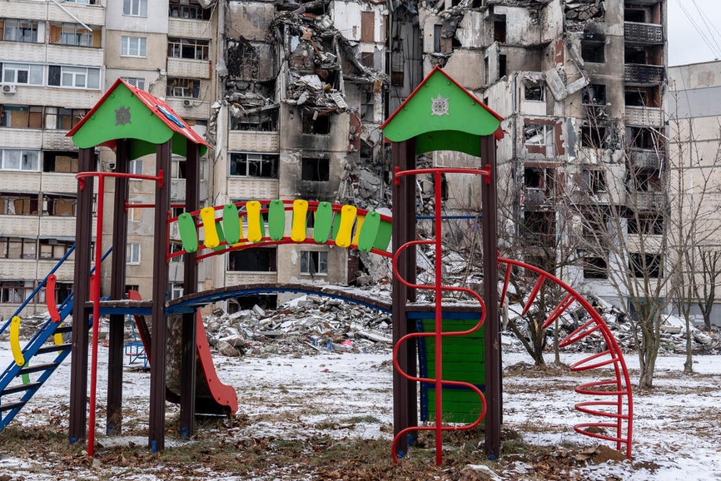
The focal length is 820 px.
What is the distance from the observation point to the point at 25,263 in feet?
165

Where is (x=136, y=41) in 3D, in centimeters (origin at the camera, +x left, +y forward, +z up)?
(1503, 5396, 1340)

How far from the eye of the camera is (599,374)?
24069 mm

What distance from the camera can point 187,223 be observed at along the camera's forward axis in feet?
39.1

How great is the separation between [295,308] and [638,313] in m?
21.7

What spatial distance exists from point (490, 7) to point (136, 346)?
121ft

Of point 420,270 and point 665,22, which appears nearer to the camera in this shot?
point 420,270

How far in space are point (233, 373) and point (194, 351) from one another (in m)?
11.1

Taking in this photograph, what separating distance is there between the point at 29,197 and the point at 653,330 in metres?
42.0

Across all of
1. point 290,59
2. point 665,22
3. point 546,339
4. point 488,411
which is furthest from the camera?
point 665,22

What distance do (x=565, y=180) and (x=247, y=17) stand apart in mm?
26716

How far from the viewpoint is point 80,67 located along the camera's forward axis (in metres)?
52.2

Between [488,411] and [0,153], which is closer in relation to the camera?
[488,411]

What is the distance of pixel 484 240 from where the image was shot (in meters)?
10.9

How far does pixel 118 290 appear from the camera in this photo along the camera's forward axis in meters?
12.7

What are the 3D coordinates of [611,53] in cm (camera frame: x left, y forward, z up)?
(-1749, 5668, 1303)

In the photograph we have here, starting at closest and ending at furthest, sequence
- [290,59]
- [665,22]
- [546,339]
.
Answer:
1. [546,339]
2. [290,59]
3. [665,22]

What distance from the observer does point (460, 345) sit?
1150 centimetres

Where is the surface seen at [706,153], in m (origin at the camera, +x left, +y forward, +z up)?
(-29.30, 69.45, 7.39)

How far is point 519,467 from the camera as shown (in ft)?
34.5

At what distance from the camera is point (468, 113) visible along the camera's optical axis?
35.3ft

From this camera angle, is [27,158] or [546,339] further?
[27,158]

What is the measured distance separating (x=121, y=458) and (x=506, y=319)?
16.4 meters
